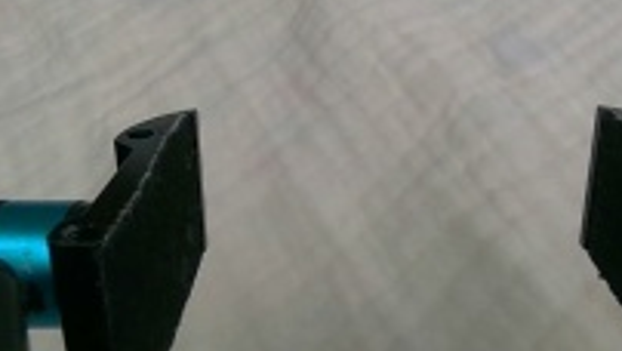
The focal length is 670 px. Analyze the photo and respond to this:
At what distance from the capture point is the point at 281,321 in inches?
5.71

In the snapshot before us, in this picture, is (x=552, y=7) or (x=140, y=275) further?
(x=552, y=7)

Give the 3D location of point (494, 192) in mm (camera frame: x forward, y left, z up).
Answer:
(153, -42, -4)

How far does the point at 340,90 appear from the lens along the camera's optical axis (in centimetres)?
17.7

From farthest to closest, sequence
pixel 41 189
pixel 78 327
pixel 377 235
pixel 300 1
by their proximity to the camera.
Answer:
pixel 300 1, pixel 41 189, pixel 377 235, pixel 78 327

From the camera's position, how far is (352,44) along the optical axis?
7.27 inches

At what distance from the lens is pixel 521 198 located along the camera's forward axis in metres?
0.151

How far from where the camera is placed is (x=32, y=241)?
0.075 metres

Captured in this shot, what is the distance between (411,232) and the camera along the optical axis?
5.94 inches

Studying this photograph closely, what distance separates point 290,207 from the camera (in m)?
0.160

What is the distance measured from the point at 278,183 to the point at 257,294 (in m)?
0.029

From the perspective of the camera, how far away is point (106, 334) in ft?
0.227

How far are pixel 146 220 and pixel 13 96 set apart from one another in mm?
138

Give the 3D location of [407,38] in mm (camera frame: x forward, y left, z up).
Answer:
(183, -27, 38)

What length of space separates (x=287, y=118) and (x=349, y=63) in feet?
0.078

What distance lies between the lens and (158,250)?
84 mm

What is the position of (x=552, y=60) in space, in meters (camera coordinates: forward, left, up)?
(0.171, -0.063, 0.030)

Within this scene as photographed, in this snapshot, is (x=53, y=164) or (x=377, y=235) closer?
(x=377, y=235)

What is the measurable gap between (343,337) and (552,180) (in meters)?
0.059

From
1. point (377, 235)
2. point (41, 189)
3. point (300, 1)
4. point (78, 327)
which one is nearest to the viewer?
point (78, 327)

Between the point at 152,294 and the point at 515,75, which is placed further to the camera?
the point at 515,75

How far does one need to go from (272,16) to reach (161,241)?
0.407 ft
